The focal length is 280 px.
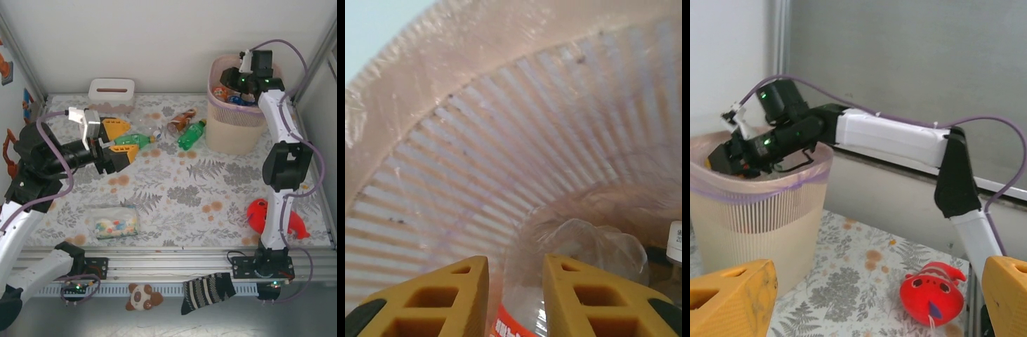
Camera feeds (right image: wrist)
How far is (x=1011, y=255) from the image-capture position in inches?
33.49

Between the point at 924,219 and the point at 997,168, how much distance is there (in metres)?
0.309

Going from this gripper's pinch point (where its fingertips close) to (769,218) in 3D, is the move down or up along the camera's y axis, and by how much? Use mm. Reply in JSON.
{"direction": "down", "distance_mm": 50}

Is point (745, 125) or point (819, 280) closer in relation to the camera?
point (745, 125)

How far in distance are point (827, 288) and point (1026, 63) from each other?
730mm

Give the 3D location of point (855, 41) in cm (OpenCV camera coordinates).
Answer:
(-0.9, -37.7, 82.0)

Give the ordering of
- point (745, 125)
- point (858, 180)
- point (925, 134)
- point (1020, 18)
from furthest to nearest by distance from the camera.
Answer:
point (858, 180) → point (1020, 18) → point (745, 125) → point (925, 134)

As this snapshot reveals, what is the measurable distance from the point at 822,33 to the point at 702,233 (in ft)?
2.135

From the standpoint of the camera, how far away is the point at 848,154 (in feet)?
3.220

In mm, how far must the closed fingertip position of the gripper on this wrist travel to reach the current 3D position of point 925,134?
346

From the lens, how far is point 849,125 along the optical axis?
1.477 feet

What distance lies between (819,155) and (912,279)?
13.11 inches

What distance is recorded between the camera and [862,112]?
47.0cm

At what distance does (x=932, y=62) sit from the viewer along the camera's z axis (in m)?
0.756

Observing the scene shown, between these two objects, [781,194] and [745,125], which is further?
[745,125]

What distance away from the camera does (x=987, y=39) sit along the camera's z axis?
2.253 feet

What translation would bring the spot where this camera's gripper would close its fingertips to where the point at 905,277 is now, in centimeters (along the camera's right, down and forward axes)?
(11.1, 23.4, 58.4)

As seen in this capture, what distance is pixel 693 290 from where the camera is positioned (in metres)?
0.074

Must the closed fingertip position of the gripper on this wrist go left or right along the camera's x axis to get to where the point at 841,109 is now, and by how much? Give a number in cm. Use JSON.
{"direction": "left", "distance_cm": 3.6}

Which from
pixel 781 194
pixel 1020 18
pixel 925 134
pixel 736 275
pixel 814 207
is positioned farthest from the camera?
pixel 1020 18

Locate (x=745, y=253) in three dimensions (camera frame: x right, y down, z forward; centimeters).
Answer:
(-19.8, 14.9, 49.5)

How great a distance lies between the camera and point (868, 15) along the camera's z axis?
782 mm

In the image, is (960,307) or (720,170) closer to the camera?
(720,170)

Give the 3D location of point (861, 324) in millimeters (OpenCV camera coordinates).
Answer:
(7, 317, 558)

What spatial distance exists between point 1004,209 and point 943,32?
544 mm

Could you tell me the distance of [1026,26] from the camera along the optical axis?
0.645 m

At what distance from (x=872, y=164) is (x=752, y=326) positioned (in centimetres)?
88.4
